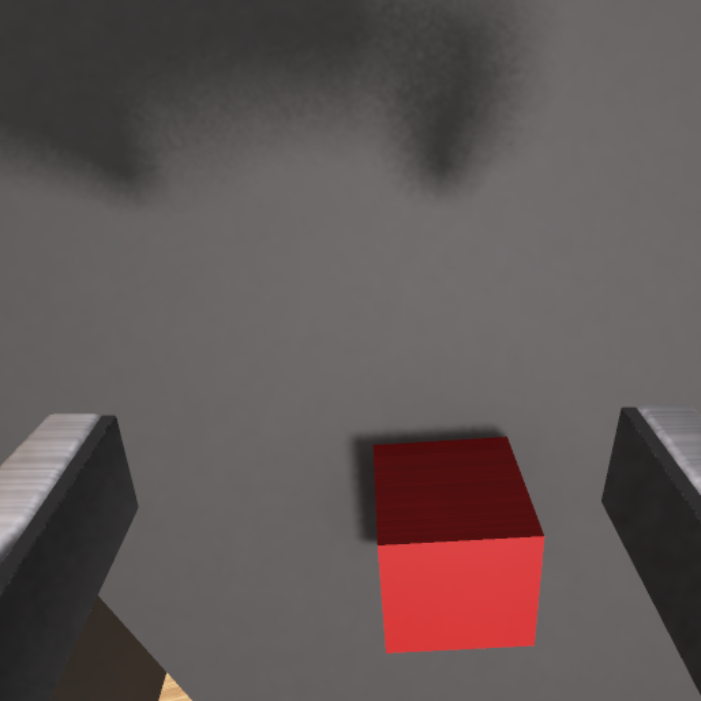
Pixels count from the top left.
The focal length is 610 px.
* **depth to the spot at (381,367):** 0.216 m
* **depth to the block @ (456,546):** 0.186 m
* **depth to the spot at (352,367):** 0.216 m
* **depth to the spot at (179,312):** 0.206 m
